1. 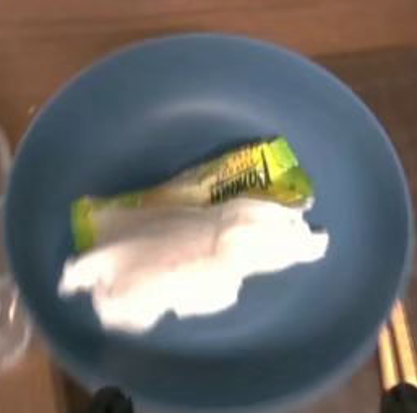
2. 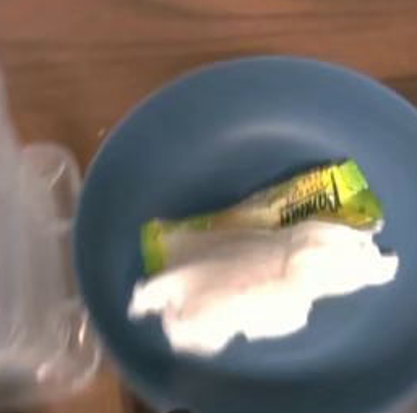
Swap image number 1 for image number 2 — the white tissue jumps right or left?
right
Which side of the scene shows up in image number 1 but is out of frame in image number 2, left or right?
right
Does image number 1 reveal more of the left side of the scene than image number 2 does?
no
